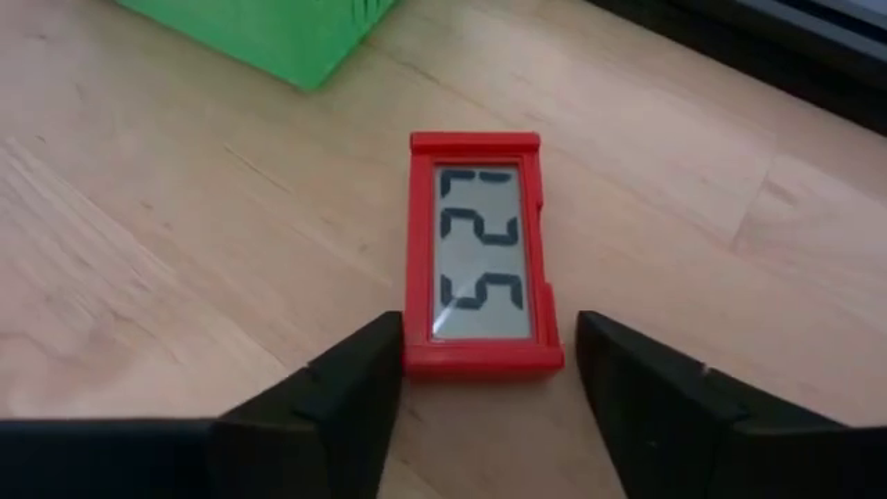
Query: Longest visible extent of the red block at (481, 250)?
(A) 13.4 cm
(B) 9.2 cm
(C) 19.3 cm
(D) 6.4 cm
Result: D
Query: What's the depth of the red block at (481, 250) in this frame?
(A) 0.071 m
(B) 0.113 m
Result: B
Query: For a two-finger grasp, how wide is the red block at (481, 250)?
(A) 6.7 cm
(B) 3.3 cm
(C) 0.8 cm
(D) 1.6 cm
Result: B
